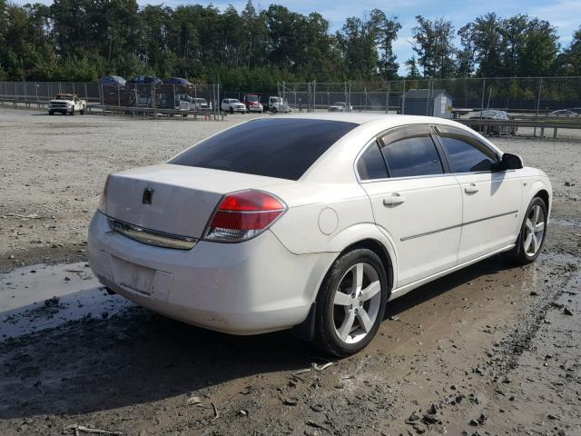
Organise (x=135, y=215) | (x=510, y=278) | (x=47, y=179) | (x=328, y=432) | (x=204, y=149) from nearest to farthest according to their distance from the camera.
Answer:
(x=328, y=432), (x=135, y=215), (x=204, y=149), (x=510, y=278), (x=47, y=179)

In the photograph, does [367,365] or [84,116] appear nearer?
[367,365]

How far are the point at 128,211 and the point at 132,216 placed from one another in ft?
0.20

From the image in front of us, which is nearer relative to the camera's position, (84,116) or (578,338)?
(578,338)

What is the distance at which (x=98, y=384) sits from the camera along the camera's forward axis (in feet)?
11.2

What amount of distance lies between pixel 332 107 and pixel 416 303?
3528cm

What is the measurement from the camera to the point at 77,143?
1922 cm

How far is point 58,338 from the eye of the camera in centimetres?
406

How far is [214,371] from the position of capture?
363 centimetres

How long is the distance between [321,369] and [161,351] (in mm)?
1113

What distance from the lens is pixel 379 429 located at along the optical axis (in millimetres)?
3033

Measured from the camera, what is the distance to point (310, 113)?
507cm

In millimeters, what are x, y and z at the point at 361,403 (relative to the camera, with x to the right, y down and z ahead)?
(415, 1081, 3275)

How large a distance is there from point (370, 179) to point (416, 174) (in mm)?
579

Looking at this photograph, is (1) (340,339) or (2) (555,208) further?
(2) (555,208)

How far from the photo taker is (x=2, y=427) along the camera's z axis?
2957 millimetres

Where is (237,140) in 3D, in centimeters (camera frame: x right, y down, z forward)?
(-43, -62, 451)

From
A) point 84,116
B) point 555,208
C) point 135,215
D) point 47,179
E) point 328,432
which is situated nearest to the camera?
point 328,432

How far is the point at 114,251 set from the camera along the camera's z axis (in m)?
3.71

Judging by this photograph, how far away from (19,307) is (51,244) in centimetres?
196

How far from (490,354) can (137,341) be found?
8.25ft

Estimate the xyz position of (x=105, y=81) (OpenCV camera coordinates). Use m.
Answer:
(-17.53, -12.96, 53.34)

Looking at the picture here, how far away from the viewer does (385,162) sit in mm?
4246
